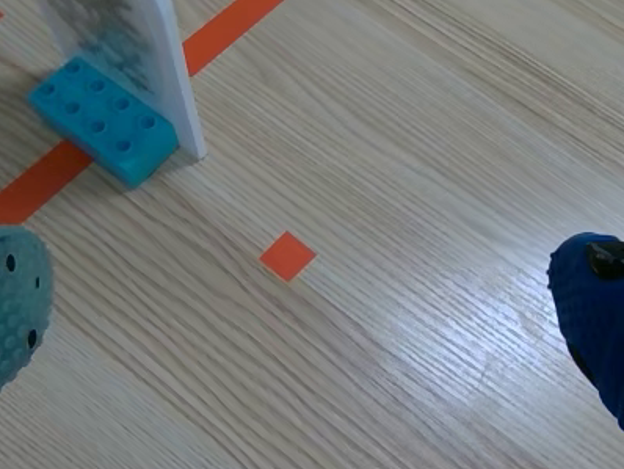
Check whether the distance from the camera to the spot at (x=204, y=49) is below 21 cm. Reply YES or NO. NO
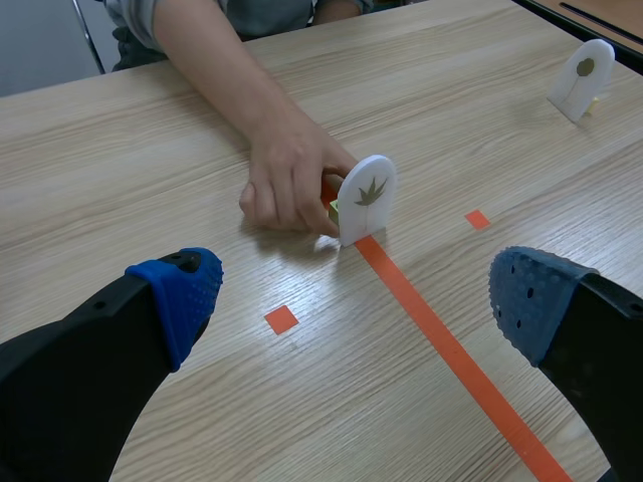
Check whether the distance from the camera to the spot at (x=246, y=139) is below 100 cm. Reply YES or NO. YES
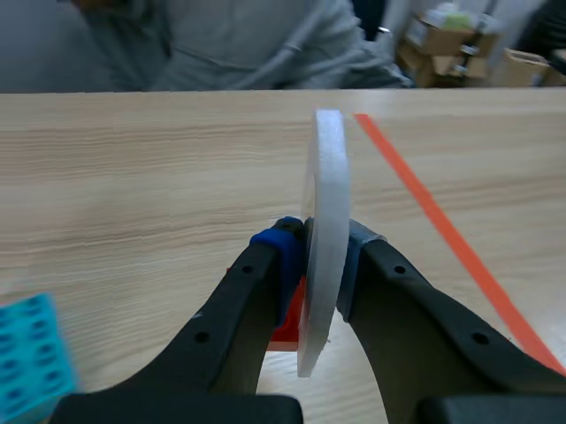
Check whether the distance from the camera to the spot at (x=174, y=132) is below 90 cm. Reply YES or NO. YES
